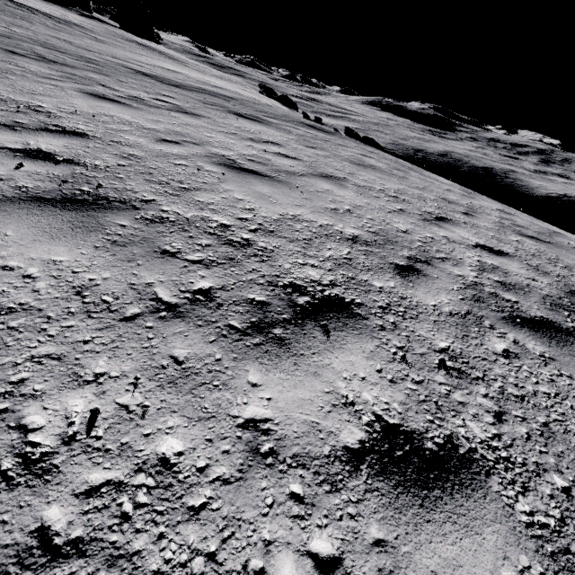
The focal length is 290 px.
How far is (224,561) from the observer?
91 cm

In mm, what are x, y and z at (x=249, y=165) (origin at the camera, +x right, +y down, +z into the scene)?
(-616, -1965, 4641)

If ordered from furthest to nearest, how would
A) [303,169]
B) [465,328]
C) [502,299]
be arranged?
[303,169], [502,299], [465,328]

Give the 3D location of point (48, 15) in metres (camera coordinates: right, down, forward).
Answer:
(-17.16, -19.48, 20.61)

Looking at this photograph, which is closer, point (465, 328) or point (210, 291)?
point (210, 291)

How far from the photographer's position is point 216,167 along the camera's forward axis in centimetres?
413

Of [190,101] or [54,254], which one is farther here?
[190,101]

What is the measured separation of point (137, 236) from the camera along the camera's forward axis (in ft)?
7.29

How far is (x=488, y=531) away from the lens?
3.84ft

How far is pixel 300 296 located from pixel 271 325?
41 cm

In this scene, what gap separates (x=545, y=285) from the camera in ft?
12.1

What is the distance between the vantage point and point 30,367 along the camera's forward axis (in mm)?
1230

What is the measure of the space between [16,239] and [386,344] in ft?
8.26

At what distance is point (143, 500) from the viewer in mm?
975

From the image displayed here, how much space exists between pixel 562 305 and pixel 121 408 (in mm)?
4370

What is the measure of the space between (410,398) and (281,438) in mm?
806

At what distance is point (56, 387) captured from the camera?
119 centimetres

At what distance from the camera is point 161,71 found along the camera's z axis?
14.3 meters

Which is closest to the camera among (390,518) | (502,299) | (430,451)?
(390,518)

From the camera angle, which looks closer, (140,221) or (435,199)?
(140,221)

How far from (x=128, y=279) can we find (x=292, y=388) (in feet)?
4.02

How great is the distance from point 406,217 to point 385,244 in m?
1.50

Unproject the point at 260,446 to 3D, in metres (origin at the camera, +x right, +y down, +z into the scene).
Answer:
(-0.12, 0.67, 1.21)
